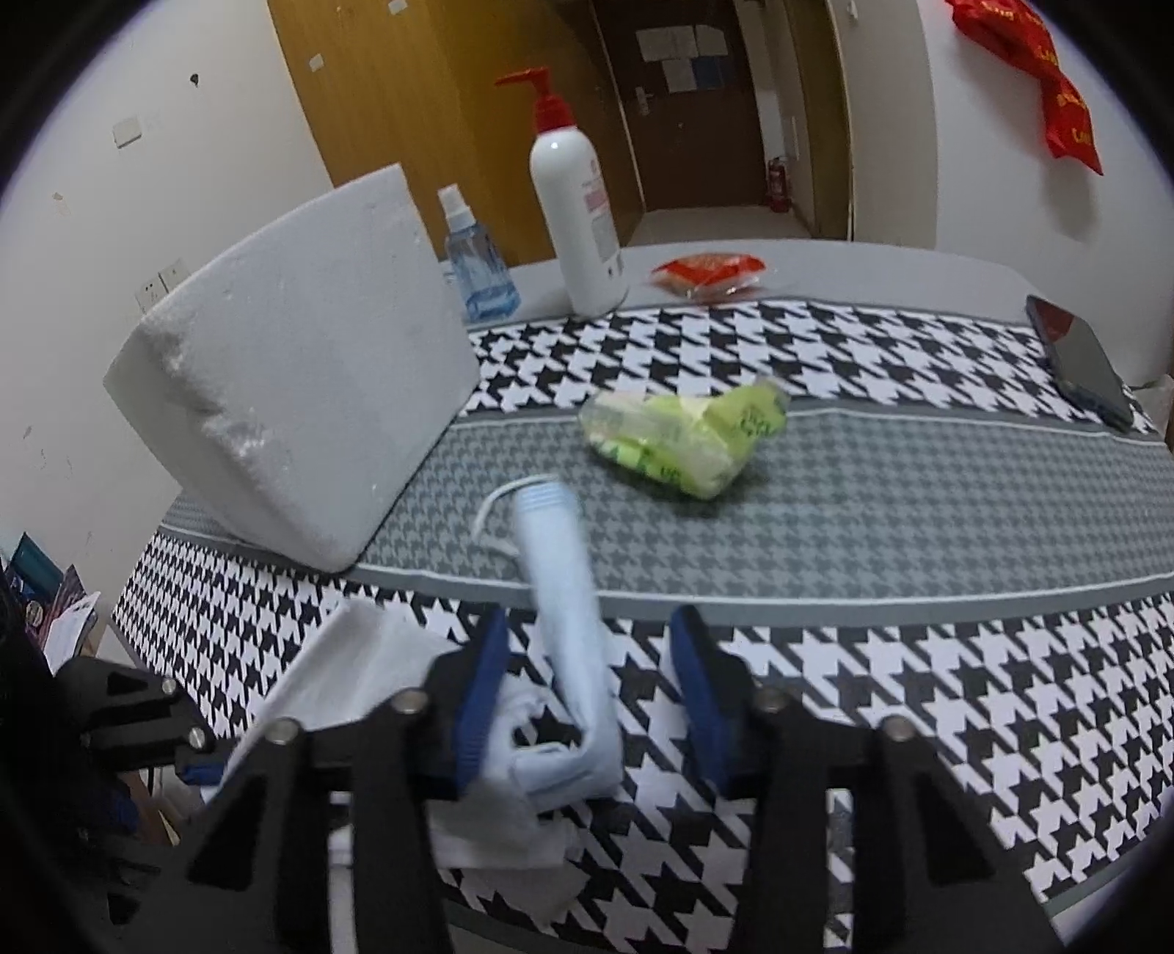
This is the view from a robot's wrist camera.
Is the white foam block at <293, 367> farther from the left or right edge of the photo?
Right
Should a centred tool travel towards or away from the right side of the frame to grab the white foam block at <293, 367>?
Away from
